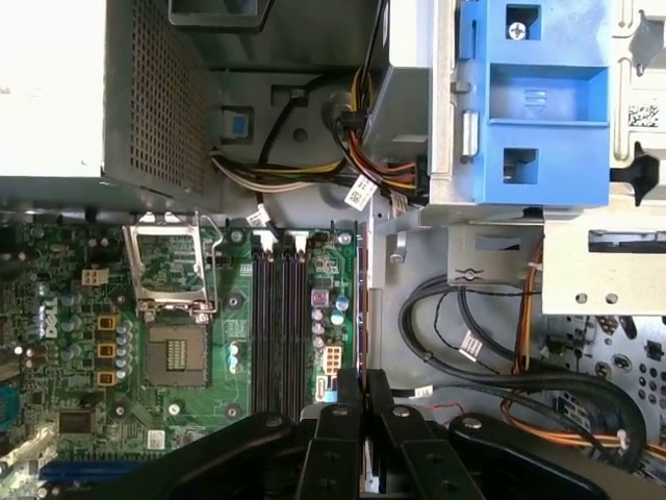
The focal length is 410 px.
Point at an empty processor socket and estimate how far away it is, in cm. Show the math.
Location: (172, 358)
Opposite edges: (145, 355), (207, 355)
Size in pixels = 207 − 145 = 62 px
Physical size ≈ 4.1 cm
Distance = focal length × physical size / size in pixels = 410 × 4.1 / 62 = 27.1 cm
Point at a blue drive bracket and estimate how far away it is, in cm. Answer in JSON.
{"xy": [537, 103], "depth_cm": 12.8}
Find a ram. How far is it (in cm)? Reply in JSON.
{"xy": [362, 302], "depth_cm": 26.7}
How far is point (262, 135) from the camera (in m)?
0.283
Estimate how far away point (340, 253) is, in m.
0.277
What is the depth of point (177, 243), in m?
0.272
